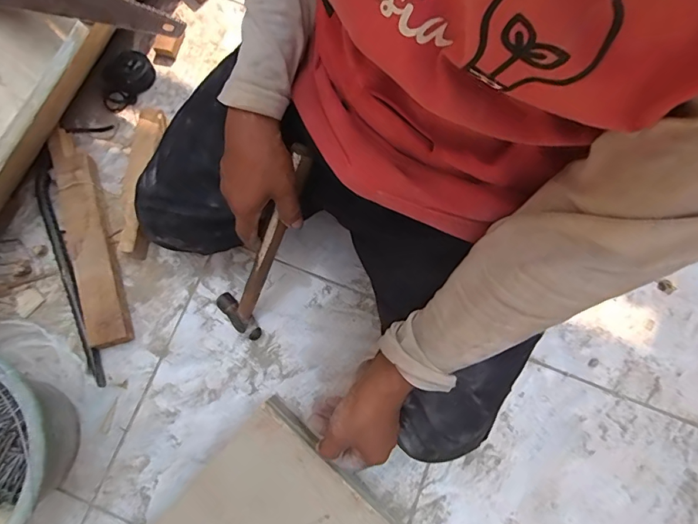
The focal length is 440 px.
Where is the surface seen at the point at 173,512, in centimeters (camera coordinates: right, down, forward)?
(-20.9, 29.8, 51.2)

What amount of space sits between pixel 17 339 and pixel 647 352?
0.91m

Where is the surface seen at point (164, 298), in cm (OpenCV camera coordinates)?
(-27.4, 5.3, 63.6)

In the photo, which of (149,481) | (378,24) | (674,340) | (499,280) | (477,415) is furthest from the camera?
(674,340)

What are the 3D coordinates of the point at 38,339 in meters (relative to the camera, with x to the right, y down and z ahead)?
(-0.448, 0.112, 0.611)

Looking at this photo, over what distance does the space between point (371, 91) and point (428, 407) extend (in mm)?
332

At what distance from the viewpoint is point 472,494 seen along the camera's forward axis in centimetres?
59.8

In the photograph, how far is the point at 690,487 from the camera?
0.61 meters

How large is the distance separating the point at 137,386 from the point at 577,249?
574mm

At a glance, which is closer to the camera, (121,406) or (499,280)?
(499,280)

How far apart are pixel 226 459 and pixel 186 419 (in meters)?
0.11

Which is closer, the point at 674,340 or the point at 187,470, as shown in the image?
the point at 187,470

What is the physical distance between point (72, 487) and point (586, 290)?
658 millimetres

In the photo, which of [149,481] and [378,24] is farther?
[149,481]

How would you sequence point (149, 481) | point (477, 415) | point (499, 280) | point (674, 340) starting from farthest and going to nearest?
1. point (674, 340)
2. point (149, 481)
3. point (477, 415)
4. point (499, 280)

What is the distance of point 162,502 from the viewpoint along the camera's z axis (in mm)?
573

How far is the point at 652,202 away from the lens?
26.0cm

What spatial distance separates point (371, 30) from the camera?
0.28 m

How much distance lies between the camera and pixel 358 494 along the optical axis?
1.712 ft

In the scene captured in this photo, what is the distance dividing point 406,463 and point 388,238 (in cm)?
31.4

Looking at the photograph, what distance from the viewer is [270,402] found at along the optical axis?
546mm

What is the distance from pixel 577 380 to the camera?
2.099 feet

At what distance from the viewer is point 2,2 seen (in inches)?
22.69
